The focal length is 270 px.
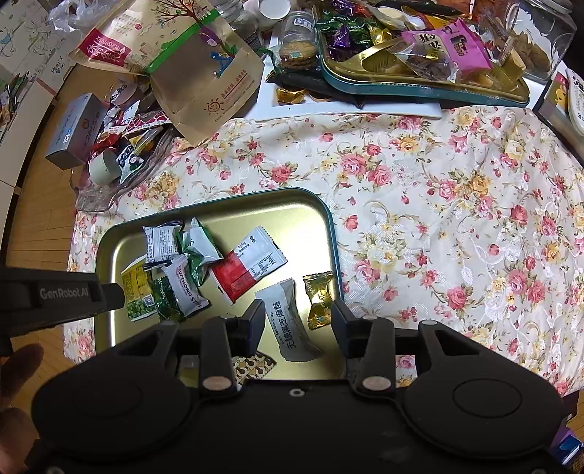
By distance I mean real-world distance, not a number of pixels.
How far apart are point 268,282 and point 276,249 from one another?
3.3 centimetres

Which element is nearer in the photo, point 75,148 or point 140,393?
point 140,393

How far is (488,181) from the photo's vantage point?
24.4 centimetres

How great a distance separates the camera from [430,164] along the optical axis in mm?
262

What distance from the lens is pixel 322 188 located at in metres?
0.28

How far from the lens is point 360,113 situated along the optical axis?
0.903 ft

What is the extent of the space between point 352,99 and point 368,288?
204 millimetres

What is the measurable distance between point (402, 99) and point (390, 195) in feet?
0.40

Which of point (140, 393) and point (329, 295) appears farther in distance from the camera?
point (329, 295)

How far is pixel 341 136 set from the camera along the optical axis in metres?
0.29

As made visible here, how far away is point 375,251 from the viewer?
0.25 meters

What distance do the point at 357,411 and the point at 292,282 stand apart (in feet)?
0.67

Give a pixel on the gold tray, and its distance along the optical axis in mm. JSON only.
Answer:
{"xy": [327, 219], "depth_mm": 260}

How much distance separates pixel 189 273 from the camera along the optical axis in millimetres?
270

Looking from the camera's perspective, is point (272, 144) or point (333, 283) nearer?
point (333, 283)

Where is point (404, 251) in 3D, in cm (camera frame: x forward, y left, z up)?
(24.7, -10.1, -1.1)

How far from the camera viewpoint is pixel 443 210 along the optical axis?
247 mm

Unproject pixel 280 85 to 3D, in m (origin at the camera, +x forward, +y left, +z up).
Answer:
(0.313, 0.023, 0.201)
